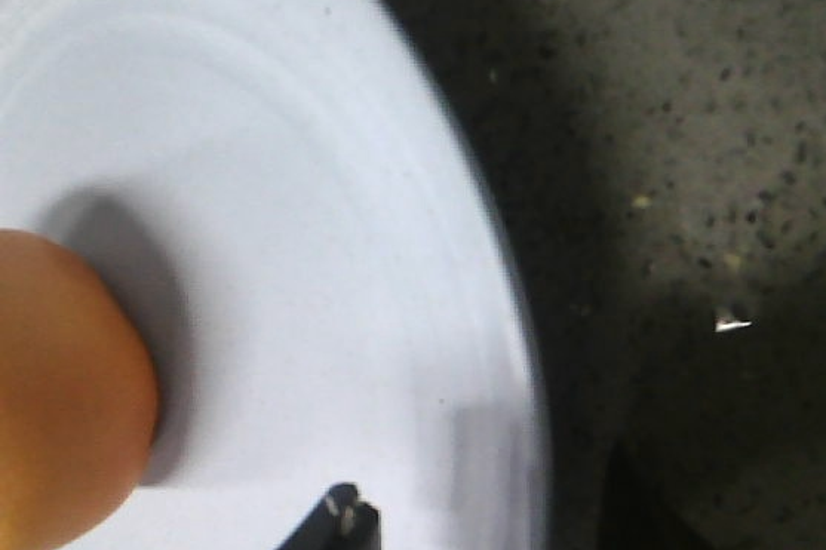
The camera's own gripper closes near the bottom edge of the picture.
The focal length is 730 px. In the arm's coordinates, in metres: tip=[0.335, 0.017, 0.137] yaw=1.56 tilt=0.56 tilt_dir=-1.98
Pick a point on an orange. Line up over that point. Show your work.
Orange: pixel (60, 398)
Where the gripper would land: (531, 501)
Error right in the image: about -0.087 m
Error up in the image: about 0.018 m
Image right, in the arm's axes = (cos(yaw), sin(yaw)) = (cos(1.56), sin(1.56)) = (0.011, 1.000)
Image up, in the arm's axes = (-sin(yaw), cos(yaw)) = (-1.000, 0.011)
Move = error right * image right + error up * image up = -0.087 * (0.011, 1.000) + 0.018 * (-1.000, 0.011) = (-0.019, -0.087) m
New position = tip + move = (0.335, 0.017) + (-0.019, -0.087) = (0.316, -0.070) m
Length of the move = sqrt((-0.019)^2 + (-0.087)^2) = 0.089 m
Lined up to begin with (within 0.02 m)? 0.089 >= 0.02, so no
